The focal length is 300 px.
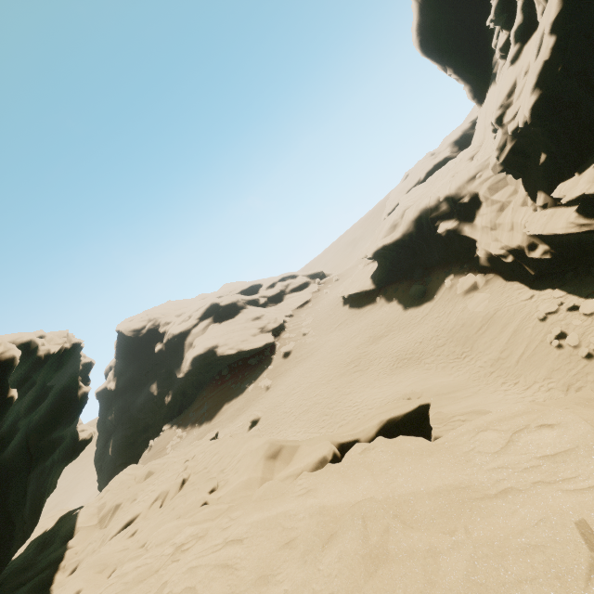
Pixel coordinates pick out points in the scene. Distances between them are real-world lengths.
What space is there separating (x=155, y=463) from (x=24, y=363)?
831 centimetres

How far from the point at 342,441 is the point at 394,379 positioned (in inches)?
491

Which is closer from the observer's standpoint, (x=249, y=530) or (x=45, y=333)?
(x=249, y=530)

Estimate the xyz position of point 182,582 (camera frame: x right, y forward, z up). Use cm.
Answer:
(-144, 373, -359)

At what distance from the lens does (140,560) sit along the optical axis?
5.27 meters

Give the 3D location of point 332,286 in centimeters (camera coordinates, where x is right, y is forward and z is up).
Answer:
(657, 5459, 196)

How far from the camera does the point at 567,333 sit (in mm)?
13914

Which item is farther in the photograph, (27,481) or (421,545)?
(27,481)

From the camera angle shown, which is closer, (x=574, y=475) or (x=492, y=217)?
(x=574, y=475)

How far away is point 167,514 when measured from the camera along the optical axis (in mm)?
9930

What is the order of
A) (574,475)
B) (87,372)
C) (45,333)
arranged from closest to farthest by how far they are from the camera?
(574,475)
(45,333)
(87,372)

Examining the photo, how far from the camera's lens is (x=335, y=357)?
96.1ft

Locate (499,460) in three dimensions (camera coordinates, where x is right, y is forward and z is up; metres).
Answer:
(2.53, 3.71, -2.05)

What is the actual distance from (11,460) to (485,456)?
59.5ft

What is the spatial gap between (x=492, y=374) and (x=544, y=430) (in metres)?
14.6

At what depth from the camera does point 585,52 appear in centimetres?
1016

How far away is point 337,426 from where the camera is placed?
18.9 metres

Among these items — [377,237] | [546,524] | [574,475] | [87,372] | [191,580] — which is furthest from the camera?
[377,237]

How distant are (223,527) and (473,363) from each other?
17.6 m

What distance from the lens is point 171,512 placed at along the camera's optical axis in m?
9.85

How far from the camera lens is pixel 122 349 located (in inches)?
2211

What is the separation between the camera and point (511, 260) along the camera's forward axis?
18.6 m

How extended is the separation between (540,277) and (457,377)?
808 cm
